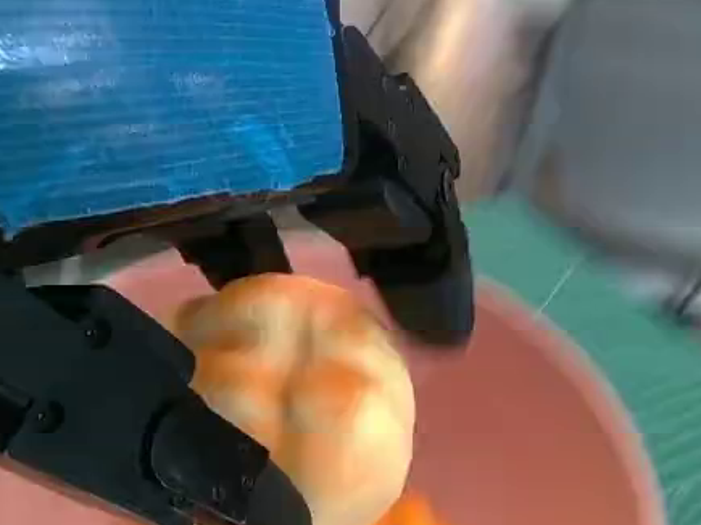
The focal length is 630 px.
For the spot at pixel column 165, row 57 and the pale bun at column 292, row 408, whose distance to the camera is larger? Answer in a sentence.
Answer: Between the pale bun at column 292, row 408 and the spot at pixel column 165, row 57, the one that lies farther from the camera is the pale bun at column 292, row 408.
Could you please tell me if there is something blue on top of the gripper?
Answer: Yes, there is.
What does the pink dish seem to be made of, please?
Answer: It looks like it could be smooth plastic, though I can't be certain.
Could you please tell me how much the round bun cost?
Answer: Sorry, the photo can't show that.
